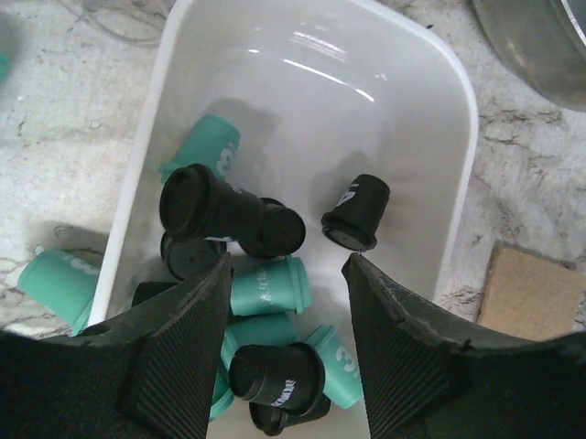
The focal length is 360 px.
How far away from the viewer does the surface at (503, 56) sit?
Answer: 25.1 cm.
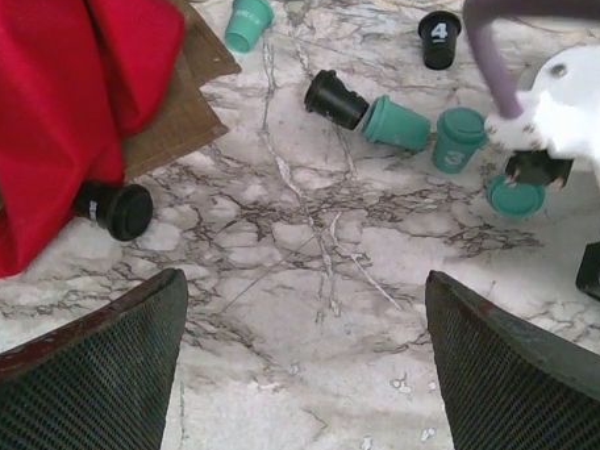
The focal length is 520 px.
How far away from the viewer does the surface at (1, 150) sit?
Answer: 30.1 cm.
